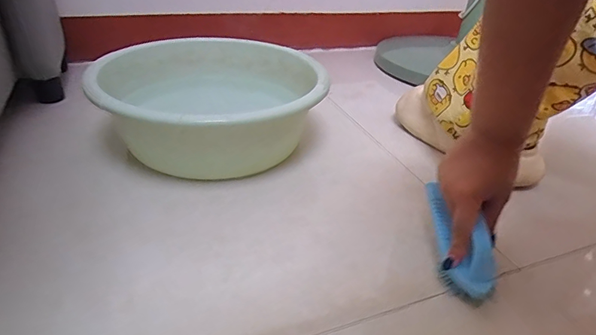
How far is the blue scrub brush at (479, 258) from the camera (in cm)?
41.3
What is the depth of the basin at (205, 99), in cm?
61.3
